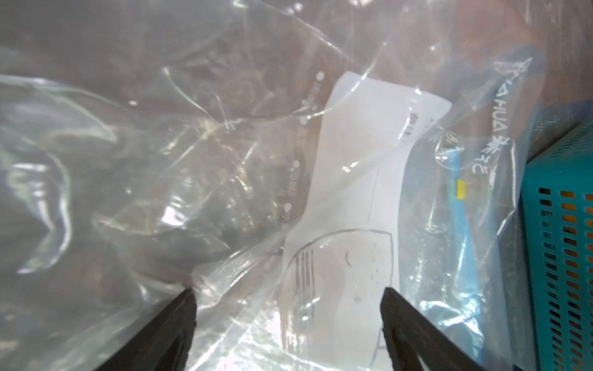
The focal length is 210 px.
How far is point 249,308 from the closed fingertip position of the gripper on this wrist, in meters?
0.03

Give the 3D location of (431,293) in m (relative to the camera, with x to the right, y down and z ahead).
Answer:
(0.111, 0.082, 0.163)

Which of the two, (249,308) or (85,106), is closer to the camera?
(85,106)

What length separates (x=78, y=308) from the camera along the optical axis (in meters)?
0.08

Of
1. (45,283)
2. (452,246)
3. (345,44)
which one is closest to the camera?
(45,283)

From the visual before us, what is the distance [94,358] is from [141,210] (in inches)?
2.27

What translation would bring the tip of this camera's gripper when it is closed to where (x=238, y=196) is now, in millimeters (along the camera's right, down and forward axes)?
(-26, -44, 6)

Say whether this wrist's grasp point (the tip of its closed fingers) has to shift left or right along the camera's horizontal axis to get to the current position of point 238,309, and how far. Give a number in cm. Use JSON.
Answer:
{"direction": "left", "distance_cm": 2.6}

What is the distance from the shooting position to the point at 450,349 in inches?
2.46

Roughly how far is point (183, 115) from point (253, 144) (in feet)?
0.10

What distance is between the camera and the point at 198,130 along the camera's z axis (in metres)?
0.09

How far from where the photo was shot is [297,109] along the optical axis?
0.11m

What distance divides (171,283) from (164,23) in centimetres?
10.4

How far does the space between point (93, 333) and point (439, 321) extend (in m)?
0.22

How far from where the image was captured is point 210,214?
0.319 feet

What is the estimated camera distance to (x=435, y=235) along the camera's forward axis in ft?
0.52

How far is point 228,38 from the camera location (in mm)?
95

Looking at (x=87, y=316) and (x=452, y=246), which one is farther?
(x=452, y=246)

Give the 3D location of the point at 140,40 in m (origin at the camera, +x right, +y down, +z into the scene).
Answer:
(-0.060, -0.053, 0.083)

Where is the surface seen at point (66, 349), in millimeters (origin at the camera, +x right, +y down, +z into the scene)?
(-86, 60, 80)

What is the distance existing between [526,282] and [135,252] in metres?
0.36

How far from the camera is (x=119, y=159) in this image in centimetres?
8.3

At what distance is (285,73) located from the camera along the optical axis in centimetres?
10.5

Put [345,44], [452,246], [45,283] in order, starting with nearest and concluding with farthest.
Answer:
1. [45,283]
2. [345,44]
3. [452,246]

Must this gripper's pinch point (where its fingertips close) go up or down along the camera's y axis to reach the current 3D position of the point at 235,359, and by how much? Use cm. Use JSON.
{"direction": "down", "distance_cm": 3.1}

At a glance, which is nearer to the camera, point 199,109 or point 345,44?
point 199,109

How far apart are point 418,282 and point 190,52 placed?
0.20m
